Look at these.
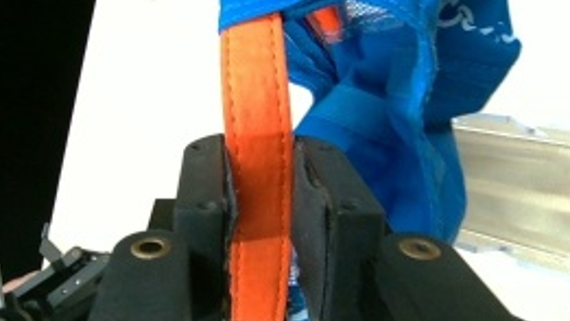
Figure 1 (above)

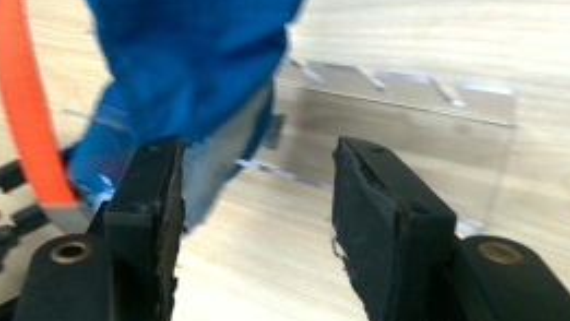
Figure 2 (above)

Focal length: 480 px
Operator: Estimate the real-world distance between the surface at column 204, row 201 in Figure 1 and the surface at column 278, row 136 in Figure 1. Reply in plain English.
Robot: Around 3.0 cm, point to point.
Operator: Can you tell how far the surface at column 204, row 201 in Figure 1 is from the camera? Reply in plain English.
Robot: 7.7 cm or so.
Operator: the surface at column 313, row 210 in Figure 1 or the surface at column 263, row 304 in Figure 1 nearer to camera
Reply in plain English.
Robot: The surface at column 313, row 210 in Figure 1, I think.
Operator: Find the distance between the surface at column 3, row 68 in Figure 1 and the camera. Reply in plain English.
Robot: I'd estimate 95.6 cm.
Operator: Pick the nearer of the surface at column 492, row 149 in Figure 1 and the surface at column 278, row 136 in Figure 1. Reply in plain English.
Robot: The surface at column 278, row 136 in Figure 1 is closer to the camera.
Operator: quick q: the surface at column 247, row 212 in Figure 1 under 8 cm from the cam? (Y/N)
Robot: N
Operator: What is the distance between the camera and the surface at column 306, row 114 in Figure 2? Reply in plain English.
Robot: About 33.5 cm.
